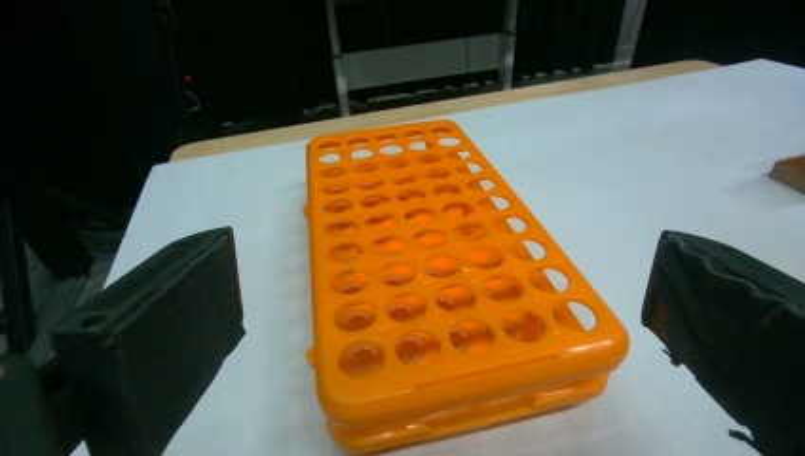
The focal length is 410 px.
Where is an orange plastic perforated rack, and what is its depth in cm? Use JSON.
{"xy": [471, 337], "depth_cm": 17.4}
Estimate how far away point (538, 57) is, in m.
2.368
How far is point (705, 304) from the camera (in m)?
0.072
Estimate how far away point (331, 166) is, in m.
0.295
